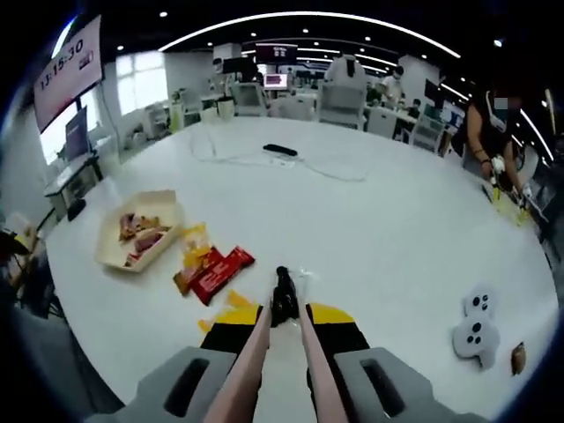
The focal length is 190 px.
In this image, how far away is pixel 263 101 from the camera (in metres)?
1.67

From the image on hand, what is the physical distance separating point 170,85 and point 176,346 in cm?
595.6

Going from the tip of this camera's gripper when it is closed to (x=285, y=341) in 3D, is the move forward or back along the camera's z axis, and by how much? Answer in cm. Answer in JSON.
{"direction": "forward", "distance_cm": 5.1}

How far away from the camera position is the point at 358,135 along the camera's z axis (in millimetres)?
779

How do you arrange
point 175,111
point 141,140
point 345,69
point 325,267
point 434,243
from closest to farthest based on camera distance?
point 325,267 < point 434,243 < point 345,69 < point 175,111 < point 141,140

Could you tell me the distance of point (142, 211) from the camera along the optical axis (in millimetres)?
324

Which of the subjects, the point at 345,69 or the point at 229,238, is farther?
the point at 345,69

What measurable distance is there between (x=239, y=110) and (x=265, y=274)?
2168 millimetres

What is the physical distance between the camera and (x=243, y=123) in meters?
0.85

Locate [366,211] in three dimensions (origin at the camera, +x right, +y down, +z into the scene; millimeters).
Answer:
(164, -14, 352)

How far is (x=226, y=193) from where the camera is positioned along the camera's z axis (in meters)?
0.39

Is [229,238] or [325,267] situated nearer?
[325,267]

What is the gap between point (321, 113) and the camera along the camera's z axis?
1557 mm

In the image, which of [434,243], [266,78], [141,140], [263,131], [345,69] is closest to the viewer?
[434,243]

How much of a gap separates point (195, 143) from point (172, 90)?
5.25 metres

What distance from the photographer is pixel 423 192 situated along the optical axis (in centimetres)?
42.9

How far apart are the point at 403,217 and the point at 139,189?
0.67 meters

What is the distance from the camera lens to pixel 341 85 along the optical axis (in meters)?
1.31

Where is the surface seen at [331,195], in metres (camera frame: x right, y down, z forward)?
(0.100, -0.050, 0.390)

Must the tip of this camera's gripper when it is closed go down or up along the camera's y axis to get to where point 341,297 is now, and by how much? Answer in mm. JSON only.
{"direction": "down", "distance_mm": 47}

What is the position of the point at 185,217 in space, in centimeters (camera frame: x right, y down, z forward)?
(-19.1, -0.3, 32.5)

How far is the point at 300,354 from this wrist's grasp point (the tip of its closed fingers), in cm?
10.3

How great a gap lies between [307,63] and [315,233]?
6038mm

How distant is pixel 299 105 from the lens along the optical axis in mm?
2262

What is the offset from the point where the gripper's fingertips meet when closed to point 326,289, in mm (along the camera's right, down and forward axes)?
(44, 38, 103)

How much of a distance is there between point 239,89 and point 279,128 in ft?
4.47

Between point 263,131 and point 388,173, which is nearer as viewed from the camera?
point 388,173
